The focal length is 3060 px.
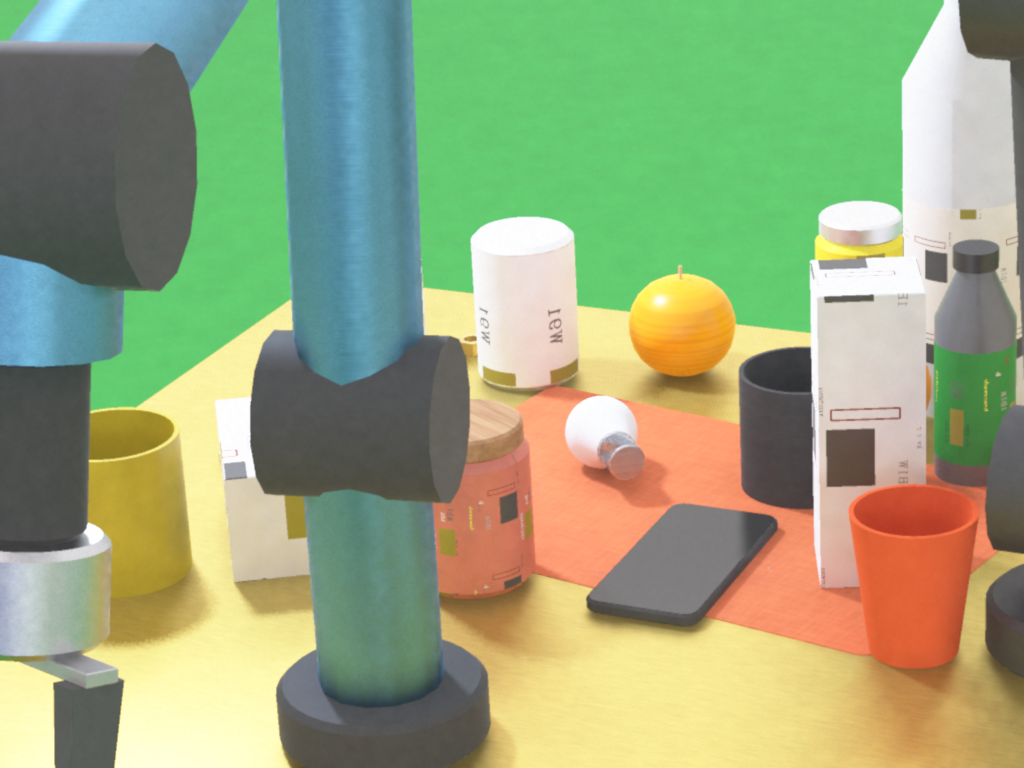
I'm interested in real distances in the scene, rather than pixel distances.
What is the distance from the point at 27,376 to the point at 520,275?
105.2cm

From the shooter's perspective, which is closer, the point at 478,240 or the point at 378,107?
the point at 378,107

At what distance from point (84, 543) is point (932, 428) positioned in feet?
3.449

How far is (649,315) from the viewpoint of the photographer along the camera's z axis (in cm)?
218.9

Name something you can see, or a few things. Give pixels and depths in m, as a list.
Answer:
- can [525,303]: 2.178 m
- box [864,394]: 1.836 m

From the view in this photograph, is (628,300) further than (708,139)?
No

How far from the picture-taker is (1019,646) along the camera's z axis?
1.757m

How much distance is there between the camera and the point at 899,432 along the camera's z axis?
72.62 inches

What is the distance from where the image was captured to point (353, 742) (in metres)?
1.681

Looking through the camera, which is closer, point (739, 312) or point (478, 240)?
point (478, 240)

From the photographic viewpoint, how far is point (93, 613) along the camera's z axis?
1163 mm

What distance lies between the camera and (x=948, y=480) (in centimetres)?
202.2

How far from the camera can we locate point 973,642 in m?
1.812

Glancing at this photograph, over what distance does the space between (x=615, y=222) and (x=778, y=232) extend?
0.249m

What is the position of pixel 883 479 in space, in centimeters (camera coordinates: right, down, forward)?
(22.6, 5.8, 185.7)

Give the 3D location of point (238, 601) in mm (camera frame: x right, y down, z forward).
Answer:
(-171, 136, 1913)

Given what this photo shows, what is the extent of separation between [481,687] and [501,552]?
0.586 ft

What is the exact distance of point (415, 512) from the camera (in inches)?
65.70
